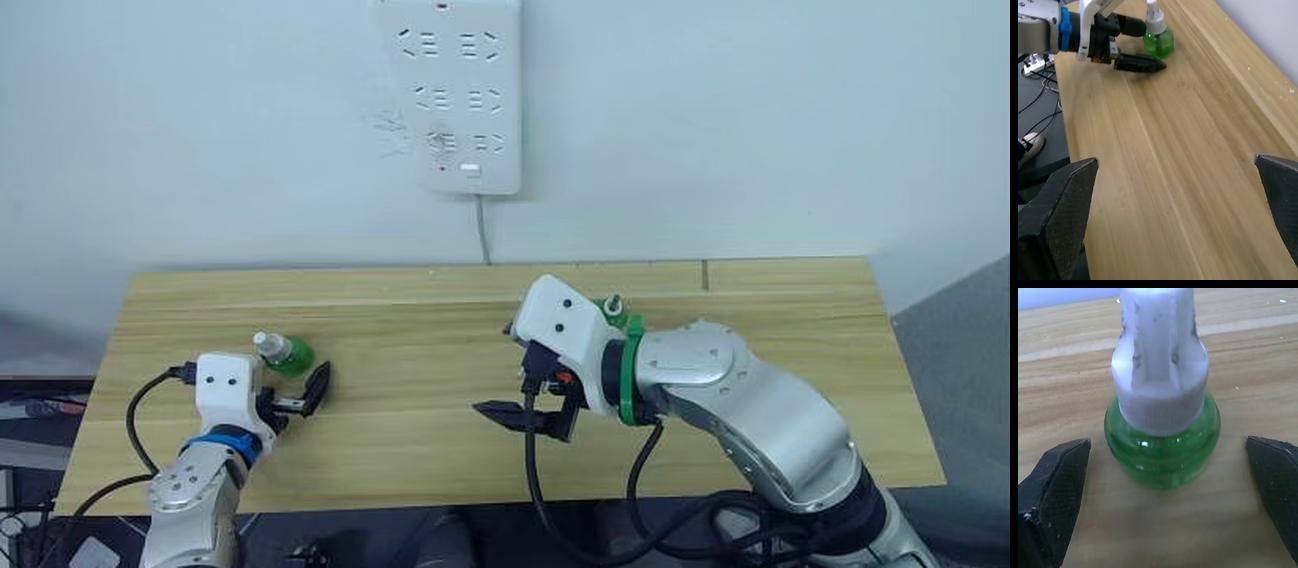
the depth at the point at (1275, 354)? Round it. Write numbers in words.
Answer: thirteen centimetres
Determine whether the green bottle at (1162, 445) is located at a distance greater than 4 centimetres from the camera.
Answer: yep
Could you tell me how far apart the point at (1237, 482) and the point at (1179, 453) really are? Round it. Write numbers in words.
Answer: three centimetres
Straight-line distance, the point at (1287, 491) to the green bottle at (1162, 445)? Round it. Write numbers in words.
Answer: four centimetres
